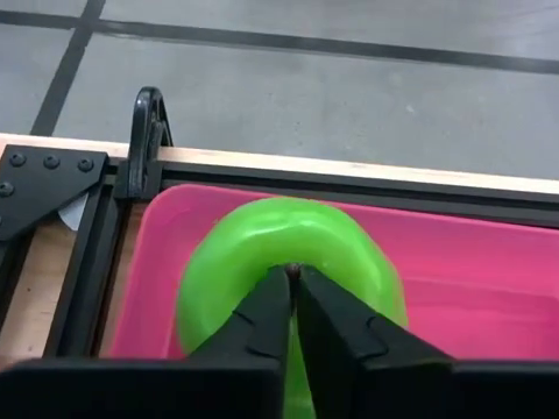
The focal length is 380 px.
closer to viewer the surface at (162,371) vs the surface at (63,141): surface at (162,371)
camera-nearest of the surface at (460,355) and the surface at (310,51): surface at (460,355)
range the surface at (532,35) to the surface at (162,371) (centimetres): 208.9
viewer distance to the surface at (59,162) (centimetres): 21.3
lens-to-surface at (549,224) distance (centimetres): 24.0
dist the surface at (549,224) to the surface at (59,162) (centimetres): 29.8
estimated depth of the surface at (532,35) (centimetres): 165.4
